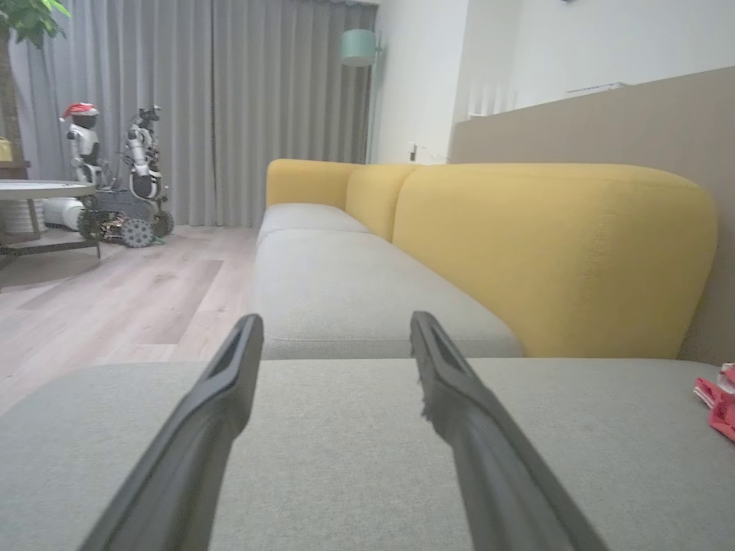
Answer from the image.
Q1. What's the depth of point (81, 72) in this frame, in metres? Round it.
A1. 3.01 m from the camera.

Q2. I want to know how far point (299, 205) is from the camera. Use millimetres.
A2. Roughly 2642 mm.

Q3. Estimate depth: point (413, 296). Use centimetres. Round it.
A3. 87 cm from the camera.

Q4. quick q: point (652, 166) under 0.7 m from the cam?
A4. no

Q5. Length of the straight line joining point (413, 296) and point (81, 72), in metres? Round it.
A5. Around 3.80 m, point to point.

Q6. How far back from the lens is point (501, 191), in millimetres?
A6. Looks like 994 mm.

